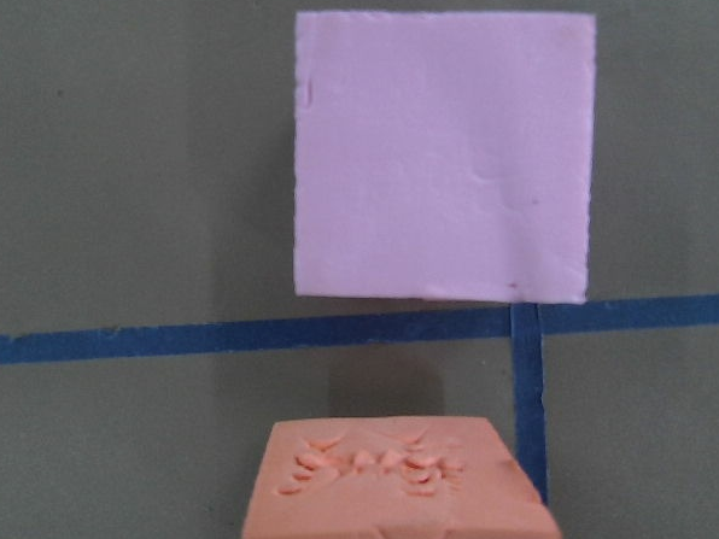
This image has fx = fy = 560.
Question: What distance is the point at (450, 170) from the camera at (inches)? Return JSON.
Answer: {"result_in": 4.6}

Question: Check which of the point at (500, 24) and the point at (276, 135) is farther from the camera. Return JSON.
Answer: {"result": "point at (276, 135)"}

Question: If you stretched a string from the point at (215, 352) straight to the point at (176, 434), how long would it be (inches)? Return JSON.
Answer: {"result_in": 1.2}

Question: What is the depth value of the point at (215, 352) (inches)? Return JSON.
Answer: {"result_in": 7.1}

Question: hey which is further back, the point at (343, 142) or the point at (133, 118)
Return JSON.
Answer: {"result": "point at (133, 118)"}

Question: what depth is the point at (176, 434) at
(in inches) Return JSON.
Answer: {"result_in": 7.2}

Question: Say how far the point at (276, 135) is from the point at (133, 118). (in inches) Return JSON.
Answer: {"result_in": 1.8}

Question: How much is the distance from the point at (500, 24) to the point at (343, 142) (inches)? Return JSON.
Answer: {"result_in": 1.6}

